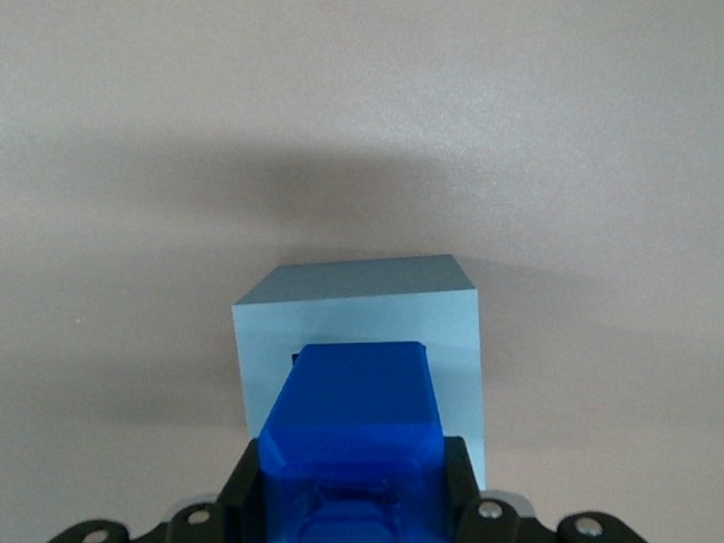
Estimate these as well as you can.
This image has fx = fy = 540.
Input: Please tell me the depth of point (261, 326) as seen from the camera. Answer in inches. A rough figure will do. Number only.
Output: 8
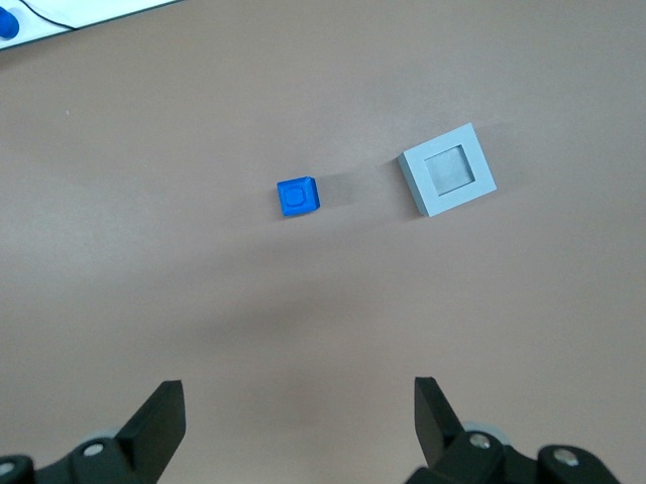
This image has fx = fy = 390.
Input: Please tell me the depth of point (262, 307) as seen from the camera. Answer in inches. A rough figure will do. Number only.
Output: 24
